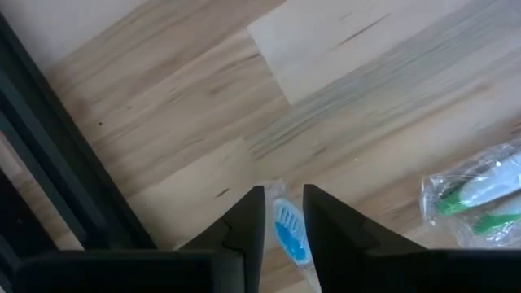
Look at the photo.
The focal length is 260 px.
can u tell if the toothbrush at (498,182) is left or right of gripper I'd say right.
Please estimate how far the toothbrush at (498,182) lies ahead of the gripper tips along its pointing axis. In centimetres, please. 1.3 cm forward.
